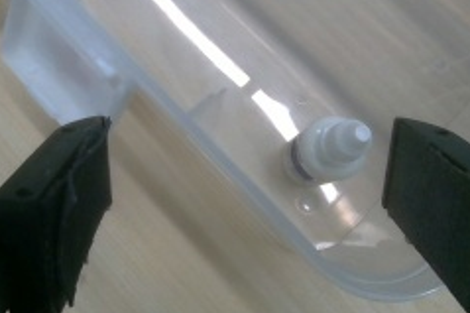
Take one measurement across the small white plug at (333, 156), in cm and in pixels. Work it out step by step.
True span: about 2.6 cm
Opposite edges: (311, 128), (347, 175)
Span in pixels = sqrt((347 - 311)^2 + (175 - 128)^2) = 59 px
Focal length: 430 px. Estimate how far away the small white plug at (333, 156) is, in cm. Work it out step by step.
Depth = focal length * true span / span in pixels = 430 * 2.6 / 59 = 18.9 cm
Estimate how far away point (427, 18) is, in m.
0.269
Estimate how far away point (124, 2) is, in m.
0.267
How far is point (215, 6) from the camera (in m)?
0.268
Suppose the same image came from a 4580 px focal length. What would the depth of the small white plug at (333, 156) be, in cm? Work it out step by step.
Depth = focal length * true span / span in pixels = 4580 * 2.6 / 59 = 201.8 cm
